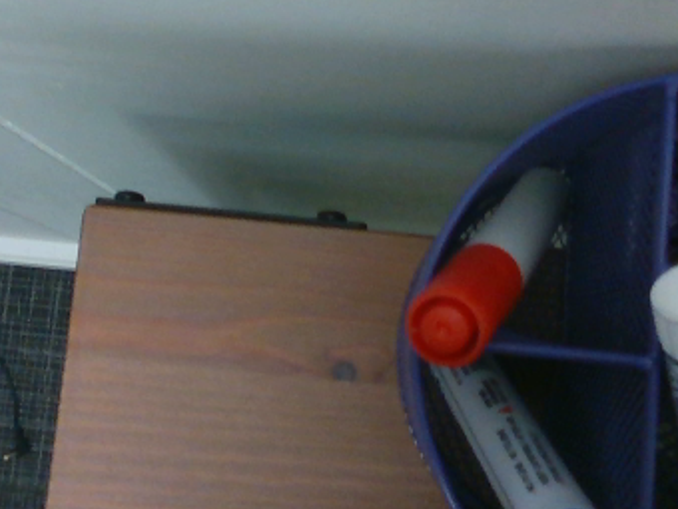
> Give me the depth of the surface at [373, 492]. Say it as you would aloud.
Thirty-five centimetres
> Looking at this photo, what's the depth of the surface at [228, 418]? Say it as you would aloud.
Thirty-five centimetres
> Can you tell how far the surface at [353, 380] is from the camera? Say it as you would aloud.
Thirty-five centimetres
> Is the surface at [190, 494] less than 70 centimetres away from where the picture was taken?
Yes
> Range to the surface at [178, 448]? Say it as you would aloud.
Thirty-five centimetres
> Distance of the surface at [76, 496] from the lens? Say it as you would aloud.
Thirty-five centimetres
